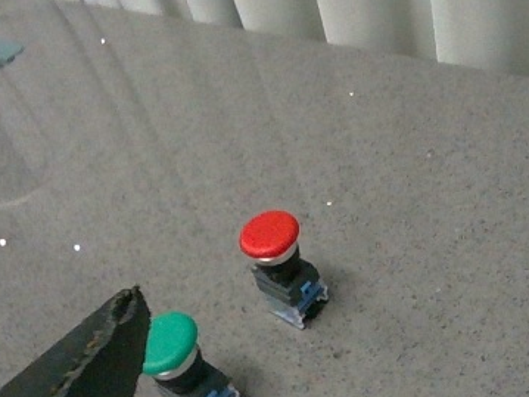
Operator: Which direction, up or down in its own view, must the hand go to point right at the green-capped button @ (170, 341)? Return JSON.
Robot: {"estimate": "down"}
